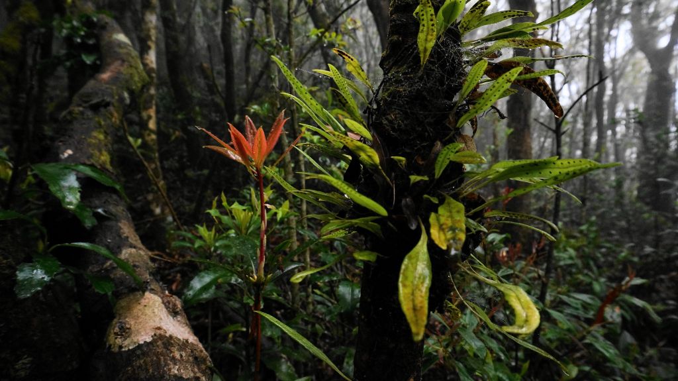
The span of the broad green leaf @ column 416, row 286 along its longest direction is 13.7 cm.
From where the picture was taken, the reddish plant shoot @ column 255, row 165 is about 60.9 cm away.
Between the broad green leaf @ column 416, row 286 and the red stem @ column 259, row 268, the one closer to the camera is the broad green leaf.
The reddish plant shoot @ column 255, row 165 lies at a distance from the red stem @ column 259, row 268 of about 18.3 cm.
